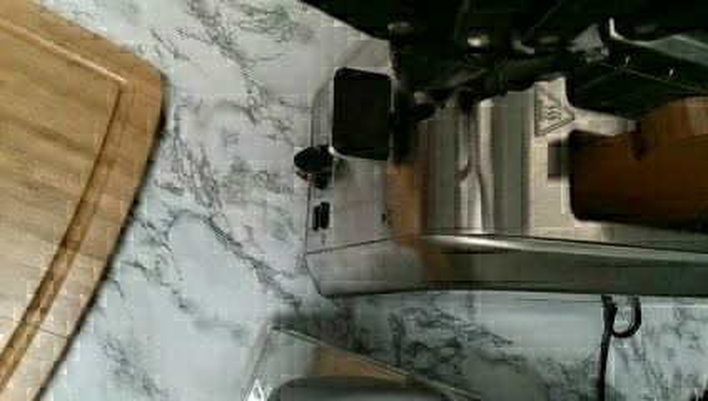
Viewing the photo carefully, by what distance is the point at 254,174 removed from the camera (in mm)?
355

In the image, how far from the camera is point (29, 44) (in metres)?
0.298

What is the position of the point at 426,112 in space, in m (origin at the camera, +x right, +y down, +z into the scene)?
(0.027, -0.035, 0.218)

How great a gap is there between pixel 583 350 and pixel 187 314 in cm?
32.8

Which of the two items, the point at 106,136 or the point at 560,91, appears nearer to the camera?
the point at 560,91

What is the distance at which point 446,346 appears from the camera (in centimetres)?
39.3

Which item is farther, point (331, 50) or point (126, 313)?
point (331, 50)

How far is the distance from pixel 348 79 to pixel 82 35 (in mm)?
191

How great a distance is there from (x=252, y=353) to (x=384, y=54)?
0.209 m

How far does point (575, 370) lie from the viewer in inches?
17.26

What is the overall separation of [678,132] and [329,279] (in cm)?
19.2

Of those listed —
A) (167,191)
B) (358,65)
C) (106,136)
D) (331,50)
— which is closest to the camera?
(358,65)

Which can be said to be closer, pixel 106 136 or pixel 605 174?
pixel 605 174

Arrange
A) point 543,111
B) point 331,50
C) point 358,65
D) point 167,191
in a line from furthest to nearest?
point 331,50
point 167,191
point 358,65
point 543,111

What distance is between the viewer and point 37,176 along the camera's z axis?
289 mm

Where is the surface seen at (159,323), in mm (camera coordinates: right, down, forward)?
(-124, 79, 318)

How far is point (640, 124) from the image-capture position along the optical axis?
0.206 meters

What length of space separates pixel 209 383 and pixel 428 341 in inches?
6.25

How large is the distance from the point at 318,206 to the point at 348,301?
0.087 metres

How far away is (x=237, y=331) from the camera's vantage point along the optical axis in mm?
335

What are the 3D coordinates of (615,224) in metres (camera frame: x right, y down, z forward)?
(0.111, 0.013, 0.227)

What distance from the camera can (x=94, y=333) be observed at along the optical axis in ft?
0.996

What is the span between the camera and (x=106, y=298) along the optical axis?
1.013ft
